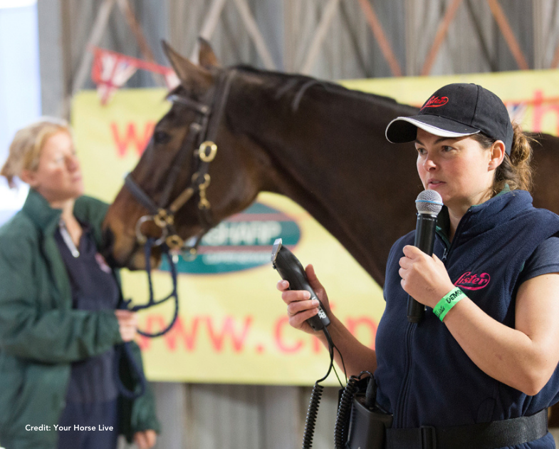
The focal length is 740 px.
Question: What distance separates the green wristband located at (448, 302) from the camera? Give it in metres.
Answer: 1.31

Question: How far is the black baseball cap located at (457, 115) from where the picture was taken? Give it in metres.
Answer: 1.42

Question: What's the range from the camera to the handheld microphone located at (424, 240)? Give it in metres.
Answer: 1.40

